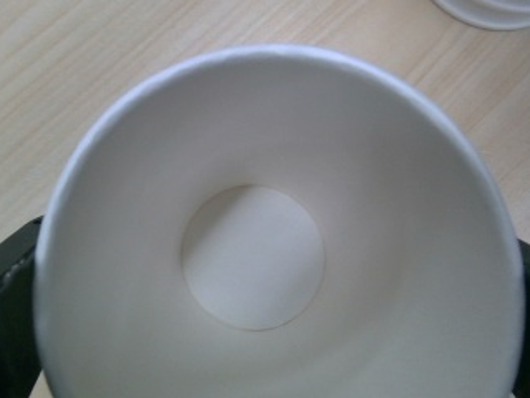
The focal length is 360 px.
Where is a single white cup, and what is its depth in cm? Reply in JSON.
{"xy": [277, 241], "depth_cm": 12.0}
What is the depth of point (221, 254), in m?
0.121
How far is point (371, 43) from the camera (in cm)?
16.8
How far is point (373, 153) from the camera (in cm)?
7.6
